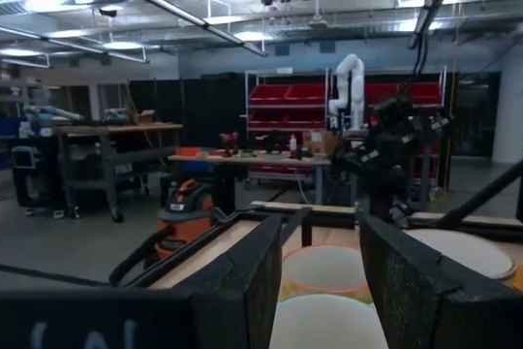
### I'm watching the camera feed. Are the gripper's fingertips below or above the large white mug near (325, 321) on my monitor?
above

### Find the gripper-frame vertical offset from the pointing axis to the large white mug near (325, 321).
down 4.2 inches

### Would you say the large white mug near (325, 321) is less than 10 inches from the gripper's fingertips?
yes

